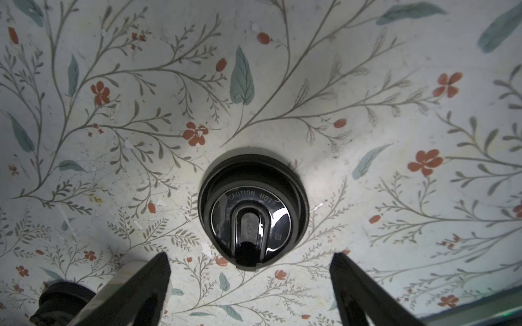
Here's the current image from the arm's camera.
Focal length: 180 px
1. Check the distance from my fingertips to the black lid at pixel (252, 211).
about 4.2 centimeters
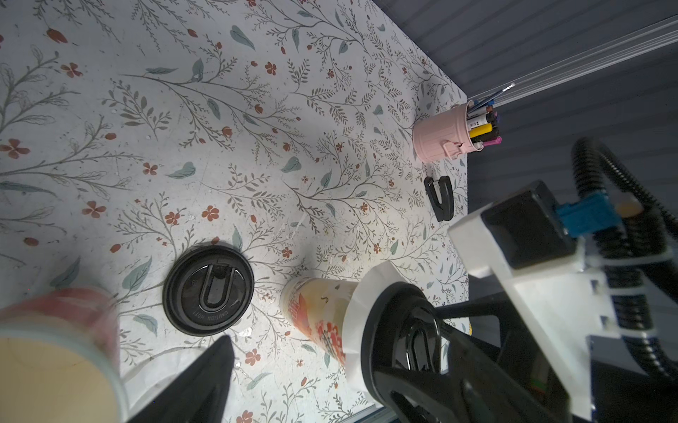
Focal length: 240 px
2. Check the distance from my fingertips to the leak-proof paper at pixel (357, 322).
about 8.3 centimeters
